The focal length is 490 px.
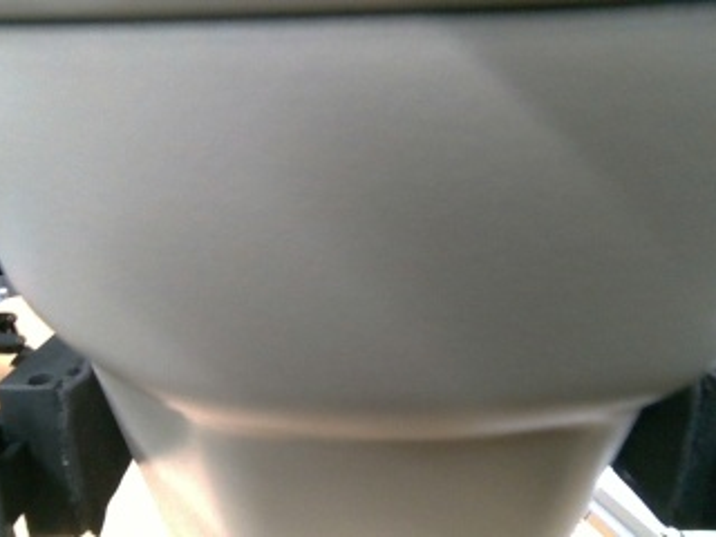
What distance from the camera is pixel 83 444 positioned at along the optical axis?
0.217ft

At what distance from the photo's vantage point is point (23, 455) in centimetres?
6.3

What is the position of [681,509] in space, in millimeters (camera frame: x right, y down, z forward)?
(48, 36, 76)

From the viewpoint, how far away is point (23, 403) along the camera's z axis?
62 mm

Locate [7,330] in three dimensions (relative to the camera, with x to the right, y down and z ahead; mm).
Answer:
(-311, 55, 401)

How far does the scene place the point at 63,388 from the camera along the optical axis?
63 millimetres

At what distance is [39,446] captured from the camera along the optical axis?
2.51 inches

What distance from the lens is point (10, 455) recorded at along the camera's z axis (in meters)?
0.061

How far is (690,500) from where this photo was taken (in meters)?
0.076

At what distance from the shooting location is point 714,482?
0.076m

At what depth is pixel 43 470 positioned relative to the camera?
2.54 inches
